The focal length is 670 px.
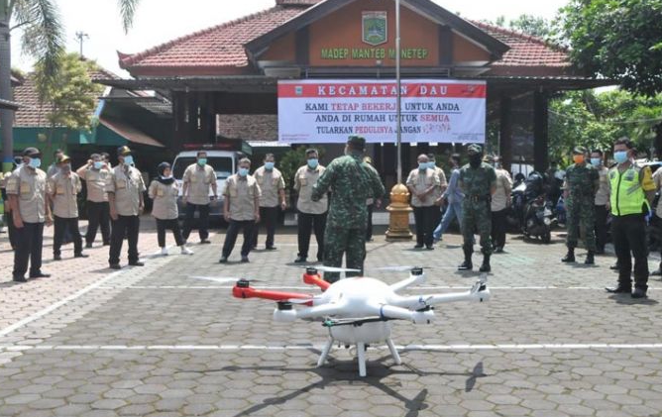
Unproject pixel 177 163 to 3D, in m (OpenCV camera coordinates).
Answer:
(-3.99, -1.16, 17.46)

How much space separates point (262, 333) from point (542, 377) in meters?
2.52

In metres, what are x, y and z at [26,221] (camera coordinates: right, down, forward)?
(-4.02, 0.17, 8.87)

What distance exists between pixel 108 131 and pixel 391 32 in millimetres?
11443

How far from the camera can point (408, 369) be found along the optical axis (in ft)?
16.1

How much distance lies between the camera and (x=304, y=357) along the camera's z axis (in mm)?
5290

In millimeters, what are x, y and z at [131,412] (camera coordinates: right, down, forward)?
(-1207, 1233, 4058)

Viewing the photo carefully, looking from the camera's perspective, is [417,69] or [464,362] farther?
[417,69]

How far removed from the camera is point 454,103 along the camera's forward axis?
17.7 meters

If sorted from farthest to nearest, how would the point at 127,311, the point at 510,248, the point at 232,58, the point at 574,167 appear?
1. the point at 232,58
2. the point at 510,248
3. the point at 574,167
4. the point at 127,311

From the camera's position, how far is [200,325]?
6409 millimetres

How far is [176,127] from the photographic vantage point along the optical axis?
67.3 feet

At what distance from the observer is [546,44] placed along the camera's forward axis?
66.4 feet

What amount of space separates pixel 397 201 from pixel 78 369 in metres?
9.83

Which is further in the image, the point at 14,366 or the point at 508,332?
the point at 508,332

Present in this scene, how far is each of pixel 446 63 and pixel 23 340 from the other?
49.1 ft

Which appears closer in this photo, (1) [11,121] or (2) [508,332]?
(2) [508,332]

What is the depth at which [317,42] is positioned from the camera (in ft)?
61.0

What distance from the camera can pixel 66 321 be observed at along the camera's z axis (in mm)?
6573

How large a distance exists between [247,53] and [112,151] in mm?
10005

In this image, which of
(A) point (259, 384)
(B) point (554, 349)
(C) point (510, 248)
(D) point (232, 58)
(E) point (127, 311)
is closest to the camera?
(A) point (259, 384)

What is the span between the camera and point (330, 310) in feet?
14.8

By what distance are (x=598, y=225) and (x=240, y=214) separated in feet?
21.6
